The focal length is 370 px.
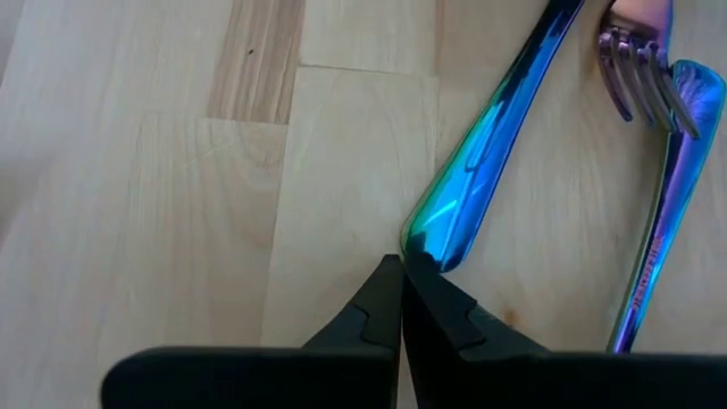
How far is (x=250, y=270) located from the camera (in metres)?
0.11

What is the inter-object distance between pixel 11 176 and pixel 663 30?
208 millimetres

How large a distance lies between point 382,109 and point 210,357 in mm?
92

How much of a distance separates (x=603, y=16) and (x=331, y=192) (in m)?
0.11

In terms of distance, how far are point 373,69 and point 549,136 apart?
61 millimetres

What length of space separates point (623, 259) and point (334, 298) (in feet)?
0.30

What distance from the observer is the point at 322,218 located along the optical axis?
110 mm

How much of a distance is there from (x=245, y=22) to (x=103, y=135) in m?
0.06

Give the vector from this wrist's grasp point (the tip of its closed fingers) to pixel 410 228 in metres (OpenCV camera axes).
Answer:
(0.003, -0.012, 0.001)

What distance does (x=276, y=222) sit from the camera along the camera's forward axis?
11.0 cm

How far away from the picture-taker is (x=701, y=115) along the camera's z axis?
11.3cm

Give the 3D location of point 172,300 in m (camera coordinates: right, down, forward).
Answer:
(-0.056, 0.027, 0.107)

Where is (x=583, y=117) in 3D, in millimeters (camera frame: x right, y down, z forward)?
(72, -29, 121)

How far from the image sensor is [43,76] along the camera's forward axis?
115 millimetres

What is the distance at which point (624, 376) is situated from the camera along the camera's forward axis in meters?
0.04

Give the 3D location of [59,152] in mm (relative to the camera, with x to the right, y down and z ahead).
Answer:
(-93, -16, 111)

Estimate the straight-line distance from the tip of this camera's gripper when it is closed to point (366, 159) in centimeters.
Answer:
3.4

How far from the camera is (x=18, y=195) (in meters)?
0.11

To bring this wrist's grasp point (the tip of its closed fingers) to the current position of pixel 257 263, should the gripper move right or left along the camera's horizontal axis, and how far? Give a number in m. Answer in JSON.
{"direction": "left", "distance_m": 0.042}

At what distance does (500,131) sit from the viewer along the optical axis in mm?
112

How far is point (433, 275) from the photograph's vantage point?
0.298 feet

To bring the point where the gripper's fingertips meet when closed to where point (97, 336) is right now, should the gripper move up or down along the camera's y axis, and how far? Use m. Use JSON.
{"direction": "down", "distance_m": 0.019}
